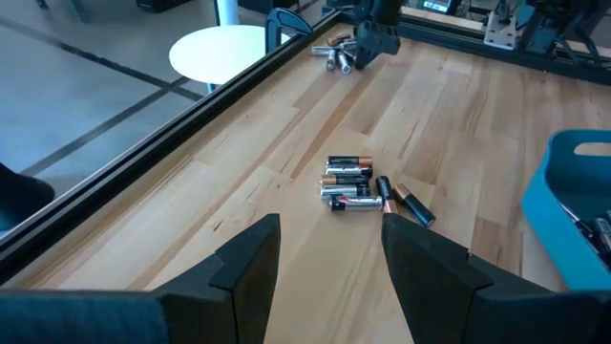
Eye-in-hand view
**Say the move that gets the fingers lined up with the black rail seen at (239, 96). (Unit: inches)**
left by 4.2 in / up by 0.5 in

